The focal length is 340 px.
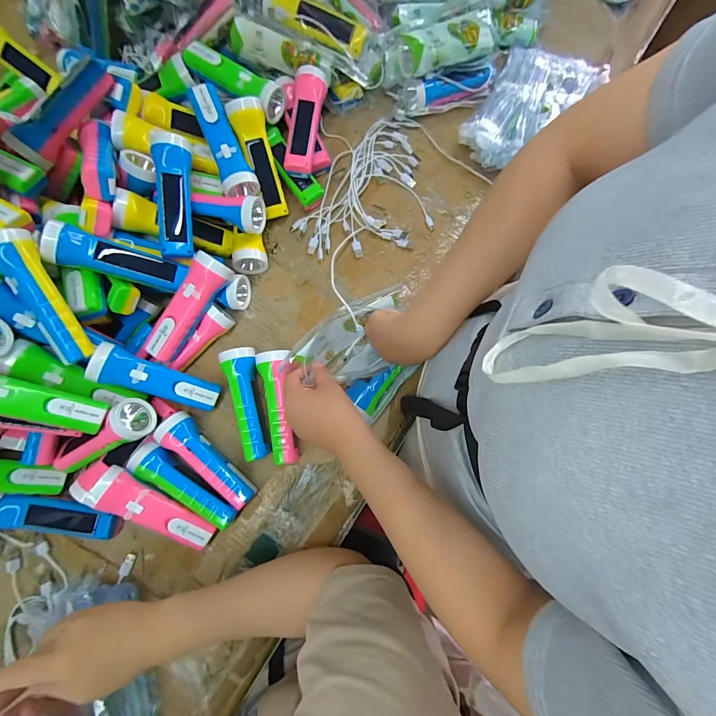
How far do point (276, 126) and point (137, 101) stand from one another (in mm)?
203

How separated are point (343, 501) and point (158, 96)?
67.5 centimetres

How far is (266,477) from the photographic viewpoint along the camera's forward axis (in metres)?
0.53

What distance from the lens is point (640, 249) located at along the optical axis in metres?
0.16

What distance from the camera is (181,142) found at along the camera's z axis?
474 millimetres

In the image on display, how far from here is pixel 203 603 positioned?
0.39m

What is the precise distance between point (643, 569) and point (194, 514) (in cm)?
49.7

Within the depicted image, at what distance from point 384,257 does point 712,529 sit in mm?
522

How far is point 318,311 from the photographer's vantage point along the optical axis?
56.4cm

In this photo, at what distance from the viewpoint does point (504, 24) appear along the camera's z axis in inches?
24.64

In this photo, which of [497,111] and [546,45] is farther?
[546,45]

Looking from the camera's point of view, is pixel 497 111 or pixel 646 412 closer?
pixel 646 412

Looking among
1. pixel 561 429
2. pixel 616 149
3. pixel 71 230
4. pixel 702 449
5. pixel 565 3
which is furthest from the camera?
pixel 565 3

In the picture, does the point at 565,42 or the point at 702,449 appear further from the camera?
the point at 565,42

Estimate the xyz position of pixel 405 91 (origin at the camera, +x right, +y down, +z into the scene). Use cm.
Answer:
(8.2, -45.5, 58.6)

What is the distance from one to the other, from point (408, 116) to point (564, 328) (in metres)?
0.59

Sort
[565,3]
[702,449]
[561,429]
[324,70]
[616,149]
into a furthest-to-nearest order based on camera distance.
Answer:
[565,3] > [324,70] > [616,149] > [561,429] > [702,449]

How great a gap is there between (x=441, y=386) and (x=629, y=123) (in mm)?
261

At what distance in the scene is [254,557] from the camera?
502 mm

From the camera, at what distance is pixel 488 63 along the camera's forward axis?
61.6 centimetres

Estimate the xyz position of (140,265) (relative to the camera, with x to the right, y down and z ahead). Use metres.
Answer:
(-0.306, -0.129, 0.481)

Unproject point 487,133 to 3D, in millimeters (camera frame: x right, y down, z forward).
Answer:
(212, -369, 561)

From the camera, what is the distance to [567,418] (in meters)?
0.15
